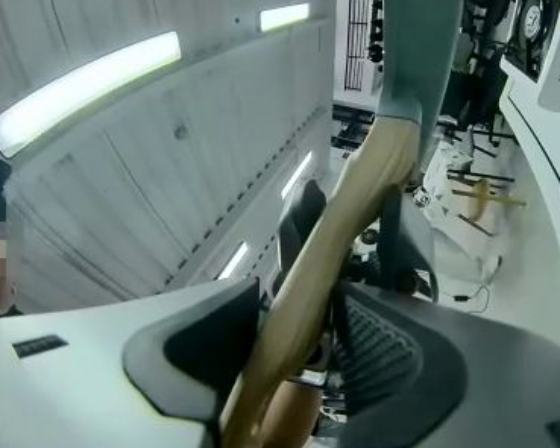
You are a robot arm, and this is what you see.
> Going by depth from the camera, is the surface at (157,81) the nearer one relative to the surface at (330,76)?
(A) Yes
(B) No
(A)
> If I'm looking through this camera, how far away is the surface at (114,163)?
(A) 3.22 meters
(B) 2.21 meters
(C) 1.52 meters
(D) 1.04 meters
(C)
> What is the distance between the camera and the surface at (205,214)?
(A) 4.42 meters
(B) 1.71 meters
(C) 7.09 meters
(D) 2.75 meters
(D)
